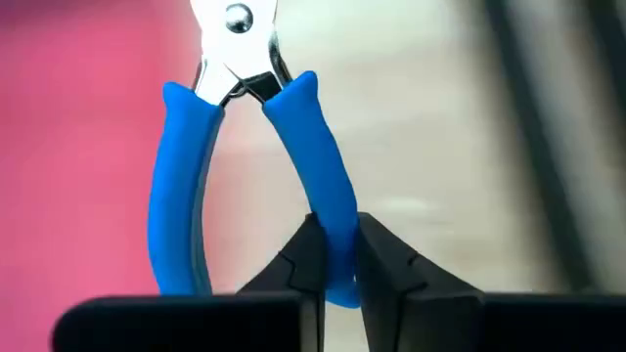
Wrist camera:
**Camera-to-blue-handled pliers at (306, 135) range?**
About 0.088 m.

**Give the depth of the point at (351, 319) relative to the camera.**
That's 0.176 m.

**Depth estimate for the point at (296, 136), please.**
About 0.088 m from the camera.

**Please report the distance between the lens and the point at (167, 54).**
It's 0.204 m away.

